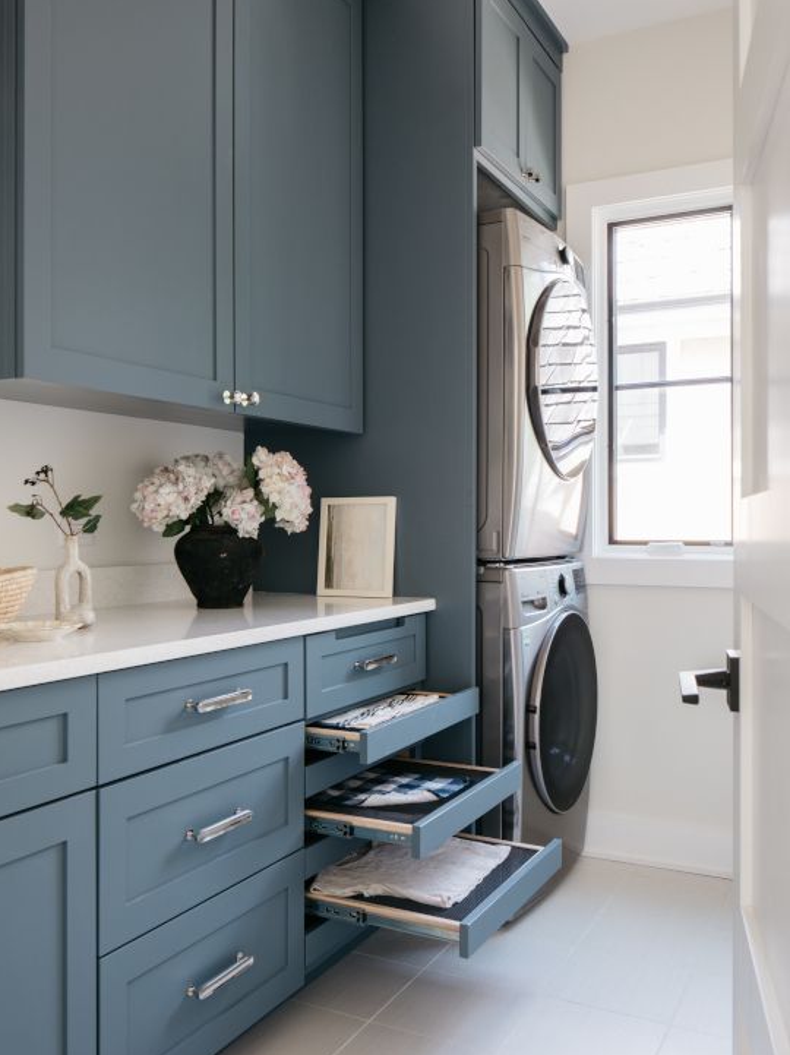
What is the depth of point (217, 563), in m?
2.29
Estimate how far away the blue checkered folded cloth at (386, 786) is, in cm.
215.4
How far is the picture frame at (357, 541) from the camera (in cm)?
266.2
